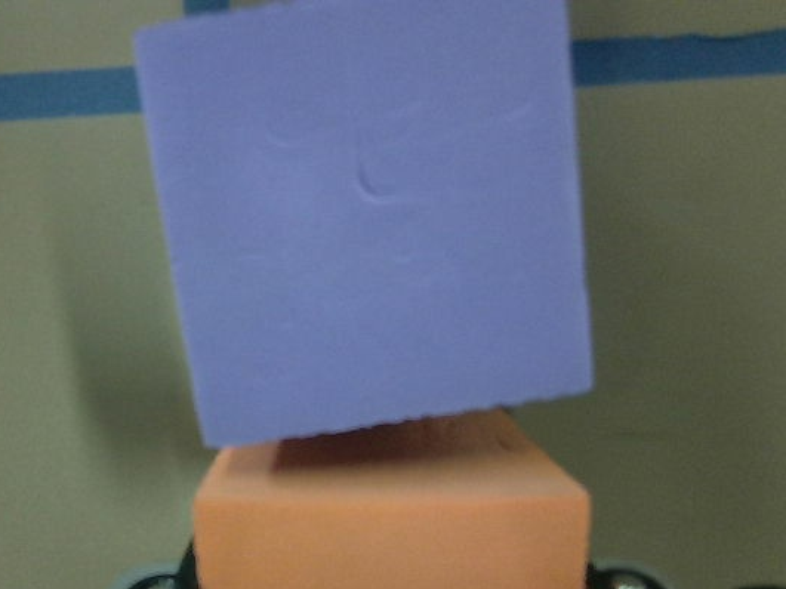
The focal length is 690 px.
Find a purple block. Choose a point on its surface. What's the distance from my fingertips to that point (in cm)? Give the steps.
Where the fingertips would meet: at (374, 520), depth ≈ 15.9 cm
Purple block: at (366, 170), depth ≈ 9.3 cm
Forward = object depth - fingertip depth = 9.3 - 15.9 = -6.6 cm
Right of the fingertips ≈ -0.6 cm
Down from the fingertips ≈ -6.3 cm
Straight-line distance = √(forward² + right² + down²) = √((-6.6)² + (-0.6)² + (-6.3)²) = 9.1 cm
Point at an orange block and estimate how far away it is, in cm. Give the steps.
Location: (395, 566)
Opposite edges: (199, 560), (586, 560)
Size in pixels = 586 - 199 = 387 px
True size ≈ 5.8 cm
Depth = focal length × true size / size in pixels = 690 × 5.8 / 387 = 10.3 cm
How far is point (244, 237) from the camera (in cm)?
9.5
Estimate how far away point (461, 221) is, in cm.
9.4
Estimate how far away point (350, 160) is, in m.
0.093
